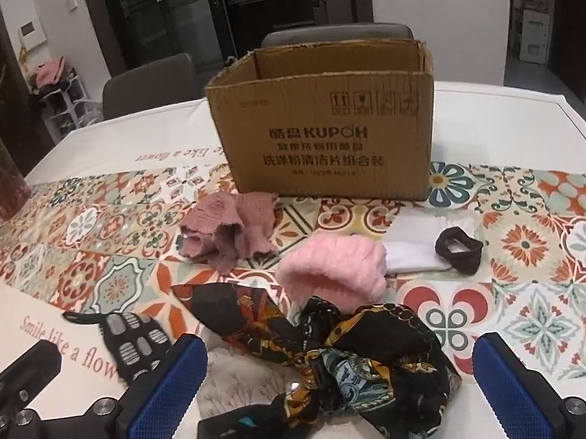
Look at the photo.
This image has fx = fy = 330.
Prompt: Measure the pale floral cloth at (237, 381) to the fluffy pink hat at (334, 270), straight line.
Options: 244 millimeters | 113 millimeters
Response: 113 millimeters

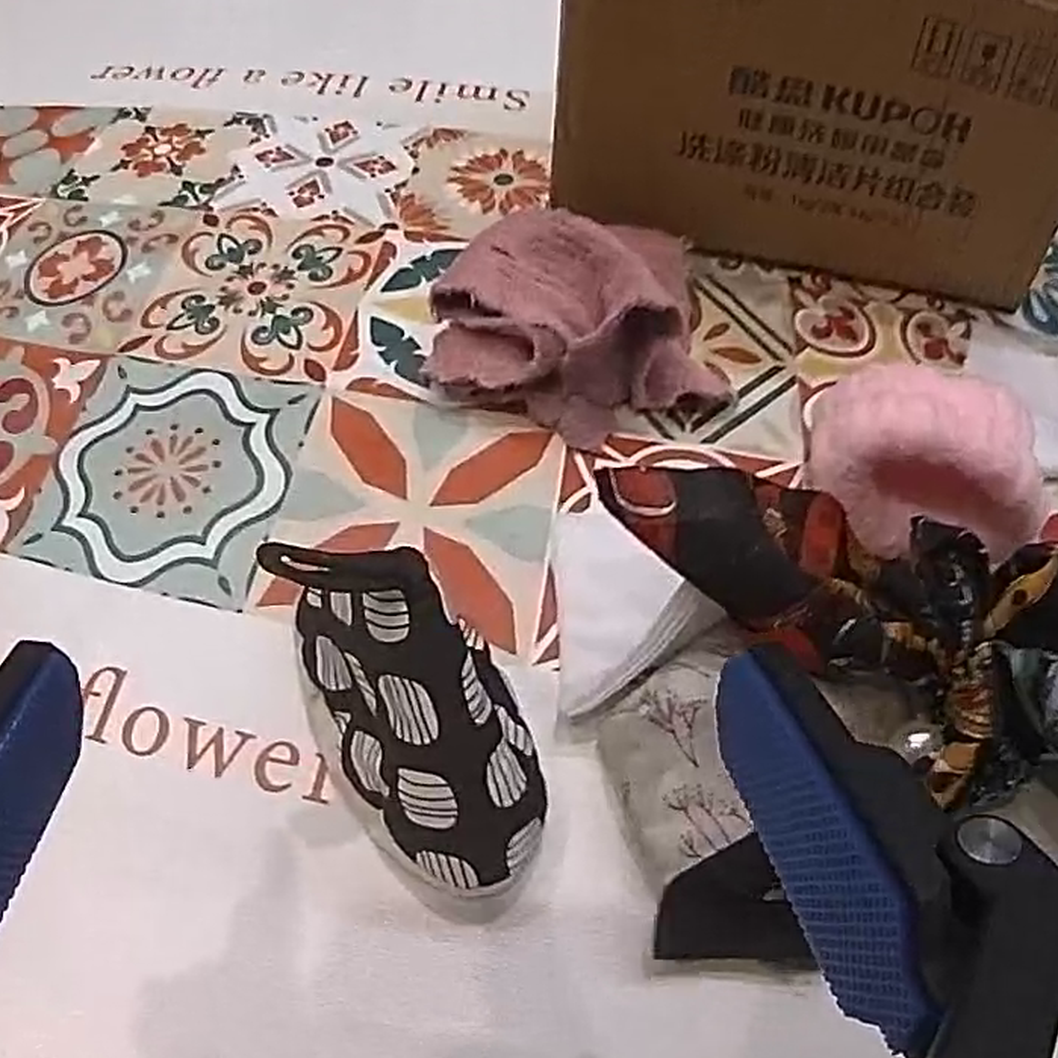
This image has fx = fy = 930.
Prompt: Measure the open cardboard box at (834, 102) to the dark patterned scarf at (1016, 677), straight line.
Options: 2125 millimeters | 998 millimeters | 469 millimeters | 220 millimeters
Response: 220 millimeters

